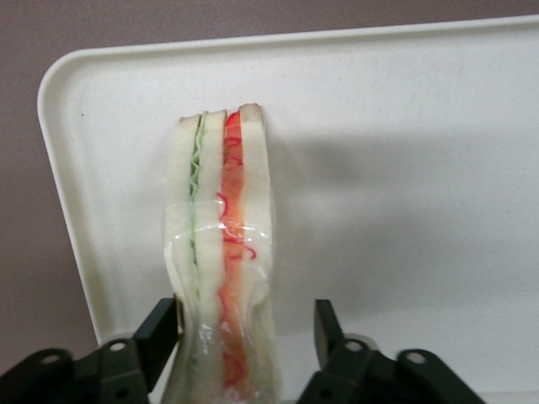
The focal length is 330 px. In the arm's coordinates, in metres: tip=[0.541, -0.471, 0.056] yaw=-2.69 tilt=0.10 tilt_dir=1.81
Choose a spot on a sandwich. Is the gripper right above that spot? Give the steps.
Sandwich: at (223, 236)
Spot straight below the gripper: (247, 310)
Error right in the picture: about -0.007 m
Error up in the picture: about 0.045 m
Picture right, in the arm's axes = (cos(yaw), sin(yaw)) = (cos(-2.69), sin(-2.69)) = (-0.900, -0.436)
Picture up, in the arm's axes = (-sin(yaw), cos(yaw)) = (0.436, -0.900)
Move = error right * picture right + error up * picture up = -0.007 * (-0.900, -0.436) + 0.045 * (0.436, -0.900) = (0.026, -0.037) m
Goal = tip + move = (0.541, -0.471) + (0.026, -0.037) = (0.567, -0.508) m
Length of the move = sqrt(0.026^2 + (-0.037)^2) = 0.045 m
Lined up (within 0.02 m)? 0.045 >= 0.02, so no
